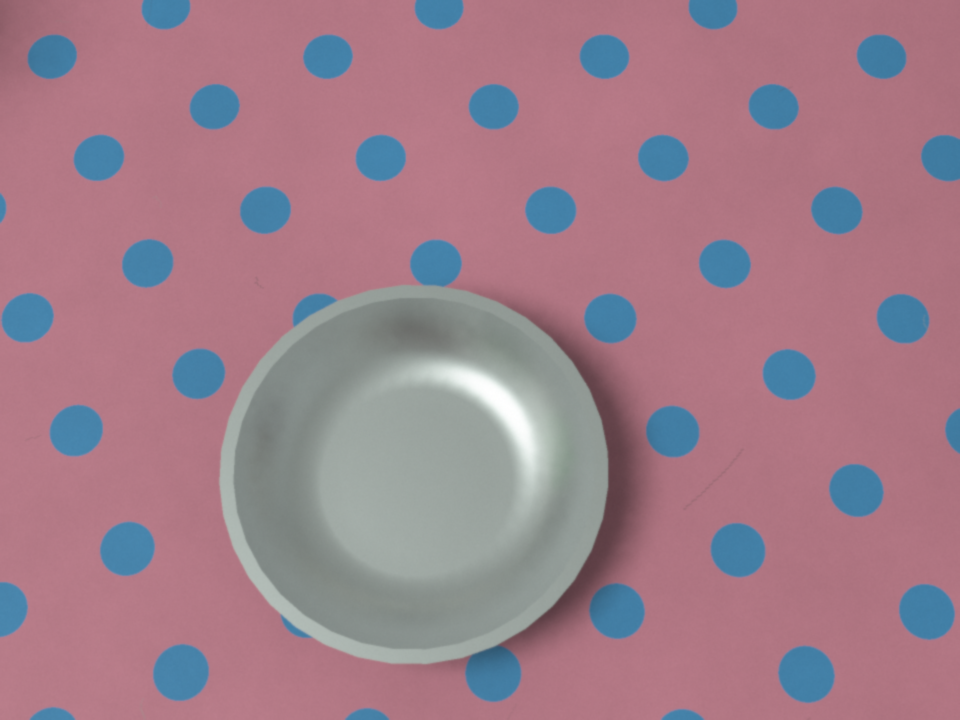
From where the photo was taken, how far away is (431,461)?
353 millimetres

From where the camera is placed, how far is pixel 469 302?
35.1 cm

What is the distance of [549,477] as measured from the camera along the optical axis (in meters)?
0.349

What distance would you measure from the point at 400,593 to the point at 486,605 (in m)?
0.020

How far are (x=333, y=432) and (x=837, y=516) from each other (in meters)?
0.115

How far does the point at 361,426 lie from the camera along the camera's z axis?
0.356 meters

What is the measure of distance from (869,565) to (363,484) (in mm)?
114

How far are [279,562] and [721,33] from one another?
169 mm

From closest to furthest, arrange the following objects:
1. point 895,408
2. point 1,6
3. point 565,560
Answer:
point 565,560 → point 895,408 → point 1,6

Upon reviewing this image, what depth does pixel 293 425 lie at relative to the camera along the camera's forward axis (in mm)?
353

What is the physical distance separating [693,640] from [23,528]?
15.1cm

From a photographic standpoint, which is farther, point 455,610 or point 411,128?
point 411,128

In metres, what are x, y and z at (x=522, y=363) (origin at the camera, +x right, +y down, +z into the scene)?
(0.010, 0.001, 0.353)

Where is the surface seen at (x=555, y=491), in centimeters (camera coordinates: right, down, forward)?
(1.7, 2.9, 34.7)

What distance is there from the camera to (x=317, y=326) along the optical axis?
0.350 meters

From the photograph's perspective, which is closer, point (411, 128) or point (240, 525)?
point (240, 525)

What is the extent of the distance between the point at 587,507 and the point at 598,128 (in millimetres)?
99

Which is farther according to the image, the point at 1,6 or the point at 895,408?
the point at 1,6

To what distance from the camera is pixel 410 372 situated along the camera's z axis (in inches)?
14.15

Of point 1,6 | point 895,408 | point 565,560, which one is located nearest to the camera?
point 565,560

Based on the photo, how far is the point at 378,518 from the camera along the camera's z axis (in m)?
0.350

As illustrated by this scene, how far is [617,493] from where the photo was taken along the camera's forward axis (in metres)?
0.355

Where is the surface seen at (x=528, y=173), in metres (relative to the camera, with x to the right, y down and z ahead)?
(0.012, -0.045, 0.379)
